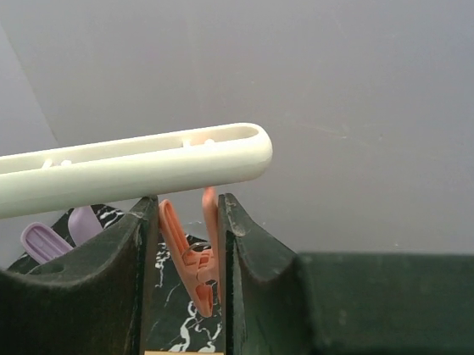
[request] For alignment with the pink clip near 197,263, what lateral step should the arm take, in centimetres?
[reply] right 0.4
